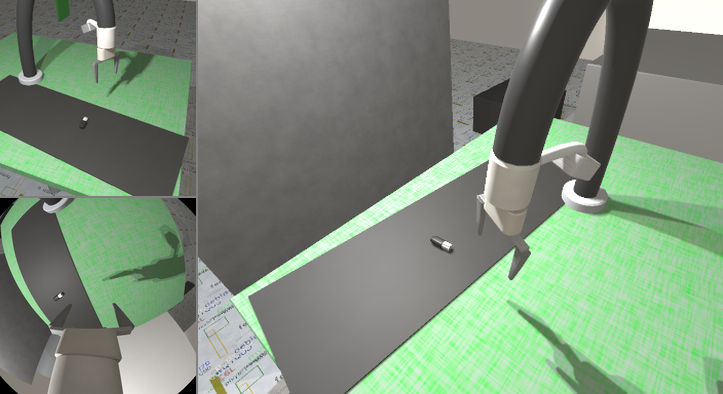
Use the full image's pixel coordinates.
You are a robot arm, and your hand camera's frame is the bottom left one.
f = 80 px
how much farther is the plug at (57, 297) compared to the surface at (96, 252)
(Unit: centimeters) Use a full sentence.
Relative to the surface at (96, 252), the plug at (57, 297) is further back by 4.8 cm.
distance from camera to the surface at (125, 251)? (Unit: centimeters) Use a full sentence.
The photo places the surface at (125, 251) at a depth of 17.6 cm.
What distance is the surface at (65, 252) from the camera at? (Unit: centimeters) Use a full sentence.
The scene depth at the surface at (65, 252) is 17.8 cm.
